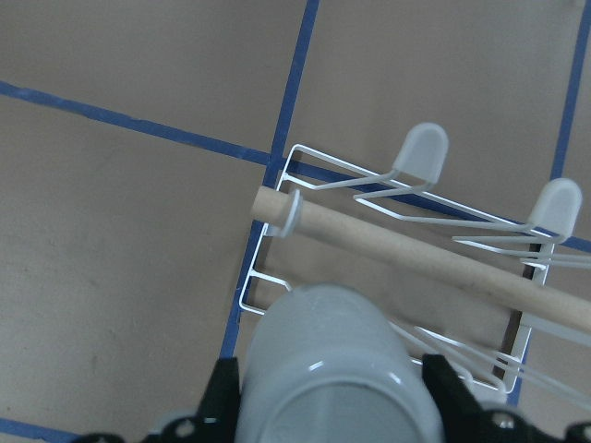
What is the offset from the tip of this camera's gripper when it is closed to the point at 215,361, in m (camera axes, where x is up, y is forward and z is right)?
(-0.049, 0.166, -0.074)

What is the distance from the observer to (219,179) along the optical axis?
1.095ft

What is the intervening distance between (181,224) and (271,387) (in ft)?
0.73

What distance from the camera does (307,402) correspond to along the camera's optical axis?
4.92 inches

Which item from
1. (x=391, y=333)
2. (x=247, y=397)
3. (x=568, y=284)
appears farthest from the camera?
(x=568, y=284)

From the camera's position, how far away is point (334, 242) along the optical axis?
6.63 inches

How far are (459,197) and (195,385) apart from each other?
0.26m

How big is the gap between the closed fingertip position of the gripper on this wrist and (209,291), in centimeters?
18.6

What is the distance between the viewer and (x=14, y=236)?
1.033 feet

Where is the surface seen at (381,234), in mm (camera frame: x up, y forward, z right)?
(-5, 168, 33)

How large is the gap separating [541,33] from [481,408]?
371mm

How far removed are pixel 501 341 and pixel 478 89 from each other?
211 millimetres

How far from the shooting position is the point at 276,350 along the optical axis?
0.14 metres

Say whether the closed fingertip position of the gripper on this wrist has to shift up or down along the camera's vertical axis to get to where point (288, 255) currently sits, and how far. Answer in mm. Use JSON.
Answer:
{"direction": "up", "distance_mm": 31}

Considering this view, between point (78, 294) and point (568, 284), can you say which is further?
point (568, 284)

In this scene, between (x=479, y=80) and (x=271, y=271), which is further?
(x=479, y=80)

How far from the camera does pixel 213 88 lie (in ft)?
1.10

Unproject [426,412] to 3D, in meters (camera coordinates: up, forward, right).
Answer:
(-0.056, 0.126, 0.038)

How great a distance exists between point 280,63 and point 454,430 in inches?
11.66

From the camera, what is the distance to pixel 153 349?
0.32m

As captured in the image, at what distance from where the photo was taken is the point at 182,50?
33.6 cm

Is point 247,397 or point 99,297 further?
point 99,297

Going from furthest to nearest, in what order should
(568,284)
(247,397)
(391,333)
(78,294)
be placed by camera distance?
(568,284)
(78,294)
(391,333)
(247,397)

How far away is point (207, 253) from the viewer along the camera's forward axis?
330mm

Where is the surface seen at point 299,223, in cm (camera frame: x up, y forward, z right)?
(-0.1, 16.3, 0.1)

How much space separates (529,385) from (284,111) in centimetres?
30.0

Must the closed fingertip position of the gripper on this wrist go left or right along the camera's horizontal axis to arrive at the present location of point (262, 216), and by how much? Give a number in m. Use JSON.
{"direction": "left", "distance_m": 0.025}
